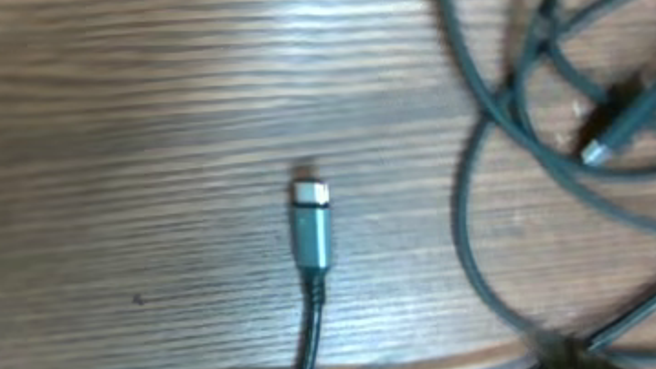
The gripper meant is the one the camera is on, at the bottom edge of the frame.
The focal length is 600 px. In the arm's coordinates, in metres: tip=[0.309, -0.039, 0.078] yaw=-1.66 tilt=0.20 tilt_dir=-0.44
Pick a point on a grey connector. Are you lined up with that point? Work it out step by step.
Grey connector: at (311, 192)
Where the gripper would land: (240, 180)
Error right in the image: about 0.021 m
Error up in the image: about -0.004 m
Image right, in the arm's axes = (cos(yaw), sin(yaw)) = (cos(-1.66), sin(-1.66)) = (-0.089, -0.996)
Image up, in the arm's axes = (-sin(yaw), cos(yaw)) = (0.996, -0.089)
Move = error right * image right + error up * image up = 0.021 * (-0.089, -0.996) + (-0.004) * (0.996, -0.089) = (-0.006, -0.021) m
New position = tip + move = (0.309, -0.039) + (-0.006, -0.021) = (0.303, -0.060) m
Length of the move = sqrt((-0.006)^2 + (-0.021)^2) = 0.022 m
Lined up (within 0.02 m)? 0.022 >= 0.02, so no
